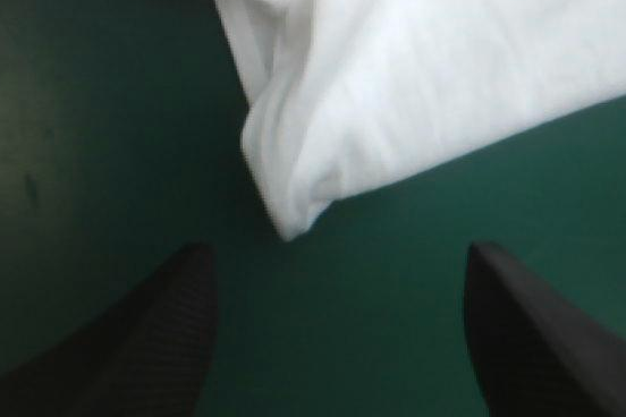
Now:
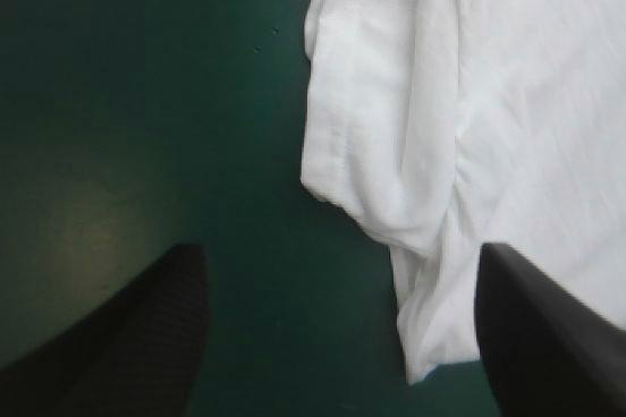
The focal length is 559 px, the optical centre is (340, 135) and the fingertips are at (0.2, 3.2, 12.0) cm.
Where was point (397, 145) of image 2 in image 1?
out of view
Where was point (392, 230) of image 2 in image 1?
out of view
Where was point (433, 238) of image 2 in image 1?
out of view
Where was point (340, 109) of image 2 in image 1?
out of view
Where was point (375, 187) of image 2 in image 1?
out of view
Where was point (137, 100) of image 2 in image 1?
out of view
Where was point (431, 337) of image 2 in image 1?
[311, 158]
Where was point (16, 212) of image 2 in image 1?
out of view
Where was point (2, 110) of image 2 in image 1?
out of view
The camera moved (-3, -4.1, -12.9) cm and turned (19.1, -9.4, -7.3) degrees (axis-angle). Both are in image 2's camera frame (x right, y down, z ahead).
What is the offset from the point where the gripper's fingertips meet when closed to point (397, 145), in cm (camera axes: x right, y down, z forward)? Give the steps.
Same point in image 1: out of view, so can't triangulate
Depth ≈ 26.7 cm
Right of the camera = (x - centre x) × depth / focal length = (397 - 340) × 26.7 / 559 = 2.7 cm
Down from the camera = (y - centre y) × depth / focal length = (145 - 135) × 26.7 / 559 = 0.5 cm
Offset = (right, down, depth) - fingertips = (2.7, 0.5, 26.7) - (0.2, 3.2, 12.0) = (2.5, -2.7, 14.7) cm
Between the fingers? no
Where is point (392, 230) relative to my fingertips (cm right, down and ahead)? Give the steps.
Same point in image 1: out of view, so can't triangulate
Depth ≈ 25.9 cm
Right of the camera = (x - centre x) × depth / focal length = (392 - 340) × 25.9 / 559 = 2.4 cm
Down from the camera = (y - centre y) × depth / focal length = (230 - 135) × 25.9 / 559 = 4.4 cm
Offset = (right, down, depth) - fingertips = (2.4, 4.4, 25.9) - (0.2, 3.2, 12.0) = (2.2, 1.2, 13.9) cm
Between the fingers? no
